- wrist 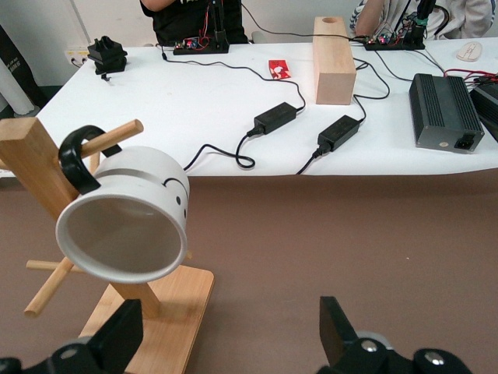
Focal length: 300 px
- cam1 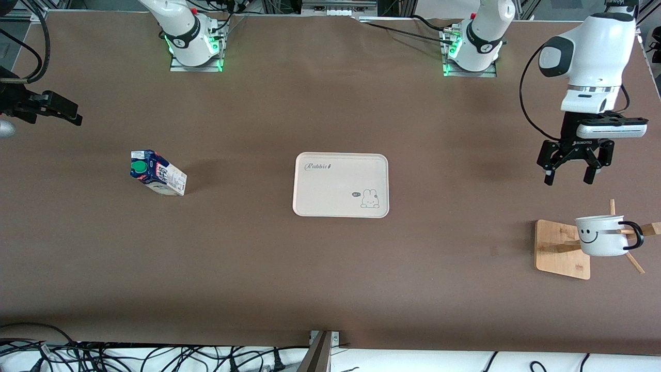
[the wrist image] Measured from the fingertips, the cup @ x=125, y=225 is 158 mm away.
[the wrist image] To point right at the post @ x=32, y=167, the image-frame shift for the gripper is up.
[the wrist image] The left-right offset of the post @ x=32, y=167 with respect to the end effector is 147 mm left.
